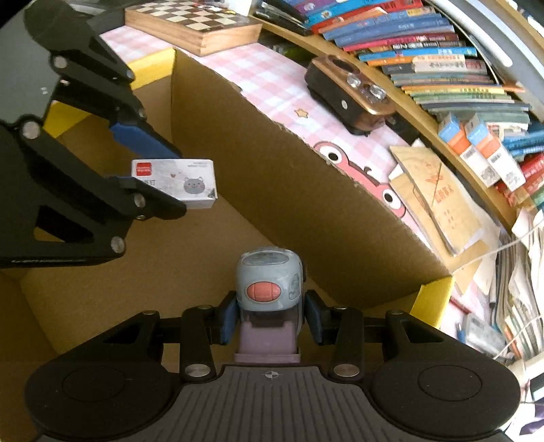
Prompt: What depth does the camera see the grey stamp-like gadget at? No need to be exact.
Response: about 12 centimeters

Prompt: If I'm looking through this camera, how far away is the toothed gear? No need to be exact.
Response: The camera can't see the toothed gear from here.

